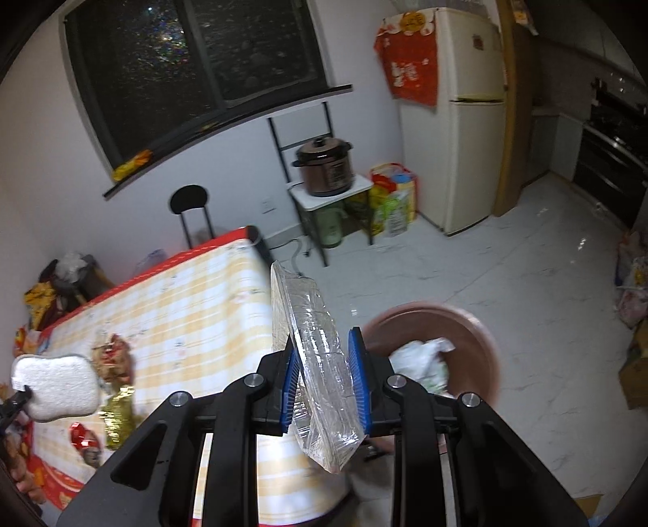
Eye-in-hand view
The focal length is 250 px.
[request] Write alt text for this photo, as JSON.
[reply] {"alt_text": "A gripper holds a clear plastic package above a tub, beside a table with a checked cloth, in a room with a fridge and a dark window."}
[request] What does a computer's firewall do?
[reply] Filters network traffic
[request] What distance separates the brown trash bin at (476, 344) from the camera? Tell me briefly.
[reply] The depth of the brown trash bin at (476, 344) is 13.7 in.
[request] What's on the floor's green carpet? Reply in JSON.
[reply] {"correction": "There is no green carpet; the floor is pale and shiny with marble-like veins.", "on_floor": "a brownish-pink tub, among other things"}
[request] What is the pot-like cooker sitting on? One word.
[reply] Chair
